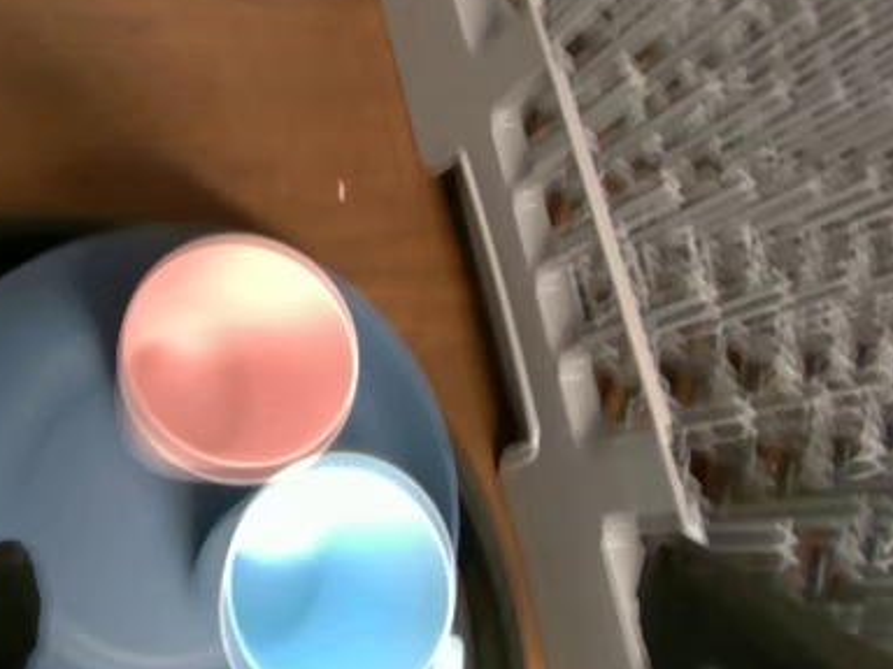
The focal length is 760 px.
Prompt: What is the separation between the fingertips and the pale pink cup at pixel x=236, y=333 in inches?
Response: It's 6.5 inches.

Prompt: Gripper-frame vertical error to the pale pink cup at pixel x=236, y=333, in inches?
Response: Go 1.8 inches down.

